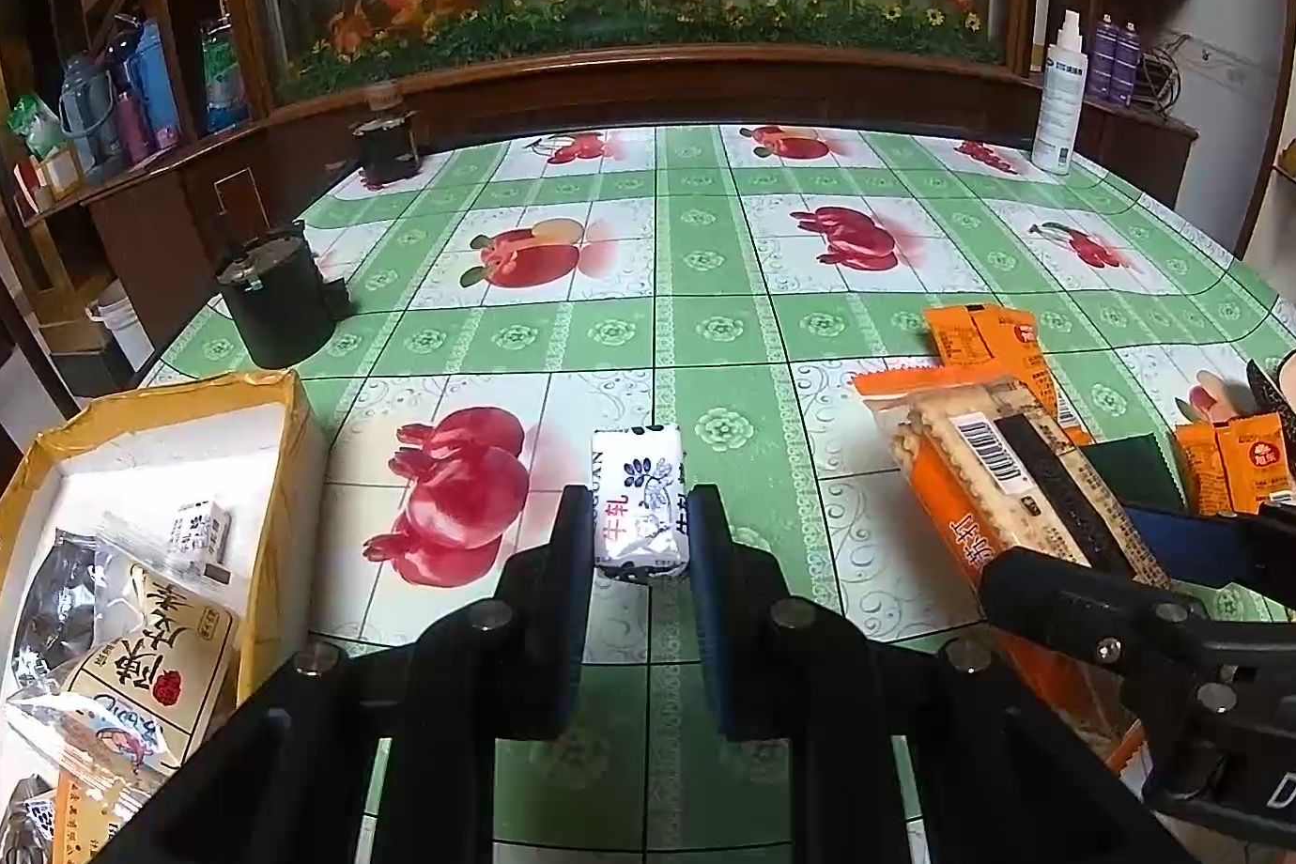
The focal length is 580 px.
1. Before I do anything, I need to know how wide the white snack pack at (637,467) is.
1.9 centimeters.
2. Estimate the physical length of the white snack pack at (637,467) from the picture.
3.3 centimeters.
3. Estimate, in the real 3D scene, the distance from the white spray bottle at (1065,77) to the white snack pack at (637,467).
59.1 centimeters.
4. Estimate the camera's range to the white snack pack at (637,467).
12.2 centimeters.
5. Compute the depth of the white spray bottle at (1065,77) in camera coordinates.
40.9 centimeters.
